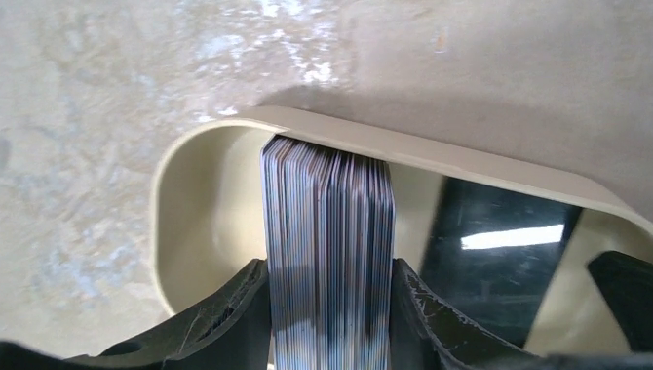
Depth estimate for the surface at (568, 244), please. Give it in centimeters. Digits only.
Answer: 16.5
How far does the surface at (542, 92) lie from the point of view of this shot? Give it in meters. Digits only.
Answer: 0.156
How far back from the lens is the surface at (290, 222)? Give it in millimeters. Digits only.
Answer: 122
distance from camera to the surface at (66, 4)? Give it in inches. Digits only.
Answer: 7.5
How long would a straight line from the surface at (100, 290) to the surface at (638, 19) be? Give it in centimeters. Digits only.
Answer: 28.2
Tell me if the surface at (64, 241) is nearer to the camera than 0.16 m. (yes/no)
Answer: No.
